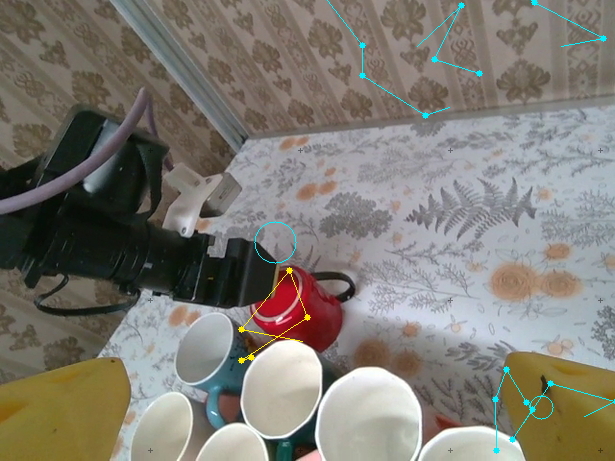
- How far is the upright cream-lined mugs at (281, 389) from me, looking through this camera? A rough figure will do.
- I'd estimate 14 inches.
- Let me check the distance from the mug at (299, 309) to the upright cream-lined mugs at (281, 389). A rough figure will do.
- Somewhere around 3 inches.
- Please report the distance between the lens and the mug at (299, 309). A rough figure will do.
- Maybe 16 inches.
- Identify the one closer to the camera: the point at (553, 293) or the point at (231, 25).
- The point at (553, 293), by the look of it.
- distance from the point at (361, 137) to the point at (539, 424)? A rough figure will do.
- Just about 25 inches.
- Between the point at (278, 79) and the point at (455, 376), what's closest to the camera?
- The nearer one is the point at (455, 376).
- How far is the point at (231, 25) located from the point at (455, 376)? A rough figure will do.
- approx 27 inches
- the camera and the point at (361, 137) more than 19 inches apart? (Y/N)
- Y
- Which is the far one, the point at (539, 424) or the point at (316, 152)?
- I'd go with the point at (316, 152).
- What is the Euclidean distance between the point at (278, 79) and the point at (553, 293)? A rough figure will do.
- Around 24 inches.
